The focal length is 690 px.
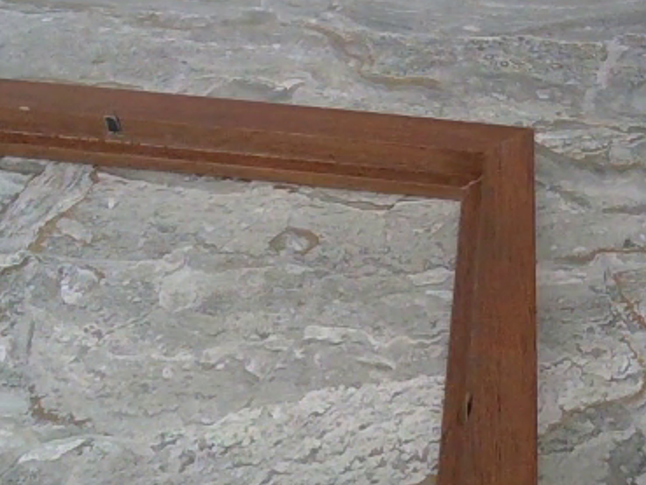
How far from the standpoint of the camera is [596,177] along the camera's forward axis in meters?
0.225

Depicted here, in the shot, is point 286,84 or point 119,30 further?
point 119,30

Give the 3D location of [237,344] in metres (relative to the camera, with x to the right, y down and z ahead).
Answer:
(-0.023, 0.028, 0.186)

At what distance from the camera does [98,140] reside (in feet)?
0.795

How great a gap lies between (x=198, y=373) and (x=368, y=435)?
0.048m

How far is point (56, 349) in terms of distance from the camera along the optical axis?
0.621ft

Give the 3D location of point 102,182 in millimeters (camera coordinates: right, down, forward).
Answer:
(-71, -19, 236)

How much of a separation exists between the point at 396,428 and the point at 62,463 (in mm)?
80

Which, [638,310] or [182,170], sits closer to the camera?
[638,310]

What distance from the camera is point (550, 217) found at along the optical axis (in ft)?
0.697

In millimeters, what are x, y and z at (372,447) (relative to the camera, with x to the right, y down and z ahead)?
(12, 50, 161)

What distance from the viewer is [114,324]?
7.62 inches

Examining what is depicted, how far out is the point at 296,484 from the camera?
0.157 meters

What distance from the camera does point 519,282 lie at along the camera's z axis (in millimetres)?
179

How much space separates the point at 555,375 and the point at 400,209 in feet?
0.246

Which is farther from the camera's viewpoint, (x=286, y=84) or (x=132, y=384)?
(x=286, y=84)

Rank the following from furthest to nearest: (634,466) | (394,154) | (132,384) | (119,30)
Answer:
(119,30) → (394,154) → (132,384) → (634,466)

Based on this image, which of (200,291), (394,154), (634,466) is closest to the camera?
(634,466)

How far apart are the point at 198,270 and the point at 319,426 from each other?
0.064m

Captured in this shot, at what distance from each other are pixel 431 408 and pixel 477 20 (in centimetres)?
19.4

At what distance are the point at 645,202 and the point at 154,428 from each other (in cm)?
16.4

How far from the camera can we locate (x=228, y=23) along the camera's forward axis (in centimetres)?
30.3

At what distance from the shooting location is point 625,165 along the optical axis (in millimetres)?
228
